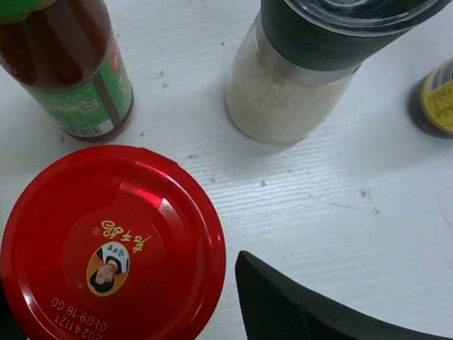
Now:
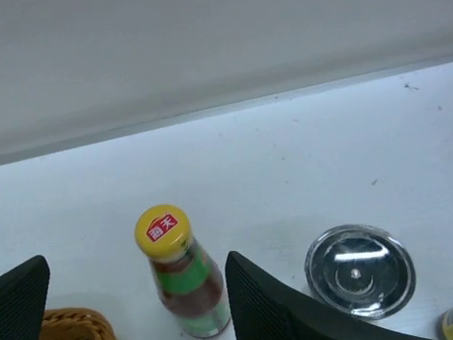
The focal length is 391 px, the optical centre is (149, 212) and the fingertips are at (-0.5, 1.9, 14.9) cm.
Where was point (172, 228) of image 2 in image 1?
out of view
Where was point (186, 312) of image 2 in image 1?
[46, 79]
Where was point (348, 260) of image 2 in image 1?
out of view
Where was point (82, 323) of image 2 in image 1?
out of view
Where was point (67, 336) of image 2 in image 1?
out of view
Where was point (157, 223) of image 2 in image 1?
out of view
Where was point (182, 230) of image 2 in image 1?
out of view
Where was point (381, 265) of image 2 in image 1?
out of view
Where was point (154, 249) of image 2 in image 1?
out of view
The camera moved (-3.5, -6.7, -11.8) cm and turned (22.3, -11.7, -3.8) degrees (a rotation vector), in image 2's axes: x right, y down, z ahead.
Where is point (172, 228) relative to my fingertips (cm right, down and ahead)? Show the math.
In image 1: out of view, so can't triangulate
Estimated depth: about 22.4 cm
Right of the camera = (x - centre x) * depth / focal length = (172 - 149) * 22.4 / 391 = 1.3 cm
Down from the camera = (y - centre y) * depth / focal length = (228 - 212) * 22.4 / 391 = 0.9 cm
From the fingertips = (right, down, depth) - fingertips = (1.3, 0.9, 22.4) - (-0.5, 1.9, 14.9) = (1.8, -1.0, 7.5) cm
Between the fingers? no
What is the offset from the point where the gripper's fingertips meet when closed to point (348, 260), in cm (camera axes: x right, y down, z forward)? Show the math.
In image 1: out of view, so can't triangulate
Estimated depth: about 24.7 cm
Right of the camera: about 12.8 cm
Down from the camera: about 3.0 cm
From the fingertips = (right, down, depth) - fingertips = (12.8, 3.0, 24.7) - (-0.5, 1.9, 14.9) = (13.3, 1.1, 9.8) cm
Between the fingers? no
